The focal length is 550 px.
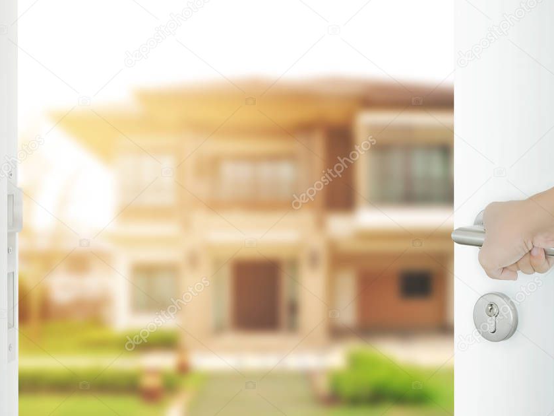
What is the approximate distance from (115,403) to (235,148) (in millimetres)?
4437

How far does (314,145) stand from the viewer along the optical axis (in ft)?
29.0

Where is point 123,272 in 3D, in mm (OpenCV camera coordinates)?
(-2529, 1062, 9198)

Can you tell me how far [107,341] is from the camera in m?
9.54

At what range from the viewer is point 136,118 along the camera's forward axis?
937 centimetres

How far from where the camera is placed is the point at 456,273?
1.03ft

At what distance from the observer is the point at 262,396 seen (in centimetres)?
934

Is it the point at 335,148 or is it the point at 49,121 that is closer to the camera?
the point at 335,148

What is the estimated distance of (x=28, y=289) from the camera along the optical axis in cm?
1022

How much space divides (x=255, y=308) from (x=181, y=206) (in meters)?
2.13

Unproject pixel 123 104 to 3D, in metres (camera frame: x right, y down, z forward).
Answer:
(-2.73, -1.85, 9.94)

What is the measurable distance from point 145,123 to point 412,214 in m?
4.71

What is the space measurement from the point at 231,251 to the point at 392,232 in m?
2.73

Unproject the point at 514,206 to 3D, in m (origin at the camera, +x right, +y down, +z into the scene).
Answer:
(0.11, 0.00, 0.26)

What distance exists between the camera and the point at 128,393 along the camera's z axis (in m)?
8.85

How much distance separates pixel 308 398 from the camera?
8.60 metres

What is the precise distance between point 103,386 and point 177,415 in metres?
1.40

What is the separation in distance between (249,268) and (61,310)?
3.55m

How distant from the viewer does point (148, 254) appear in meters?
9.15

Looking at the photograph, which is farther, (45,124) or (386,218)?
(45,124)
